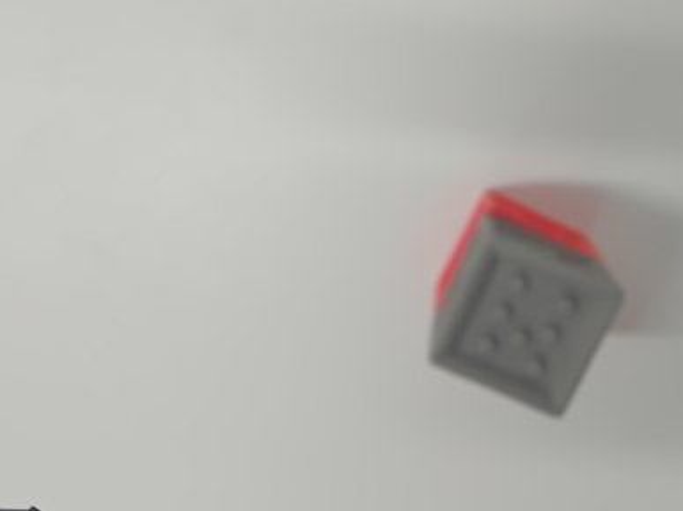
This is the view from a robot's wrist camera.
Input: Are the camera and point (316, 105) separated by more than 20cm? (Y/N)
Output: Y.
Input: Where along the depth axis is point (64, 48), counting from the camera? No need to be exact.
Output: About 43cm.
Input: How much more distant than the grey cube at pixel (525, 316) is point (352, 160)? No need to be exact.
Output: About 10cm.
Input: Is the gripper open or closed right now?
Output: Can't tell, since not enough of the gripper is in view.
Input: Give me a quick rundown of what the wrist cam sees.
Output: A grey, square block with small round bumps on its top face is on the right, with a bright red part showing behind it. The rest is a plain, pale surface with soft shadows, and a sliver of something dark is at the bottom left edge. The picture is a bit blurry.
Input: Guess how far point (16, 410) is from the lens. No need to be exact.
Output: About 47cm.
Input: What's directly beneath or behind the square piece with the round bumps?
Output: A bright red part is right beneath or behind it.
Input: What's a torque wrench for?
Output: It tightens a bolt or nut to a set torque.
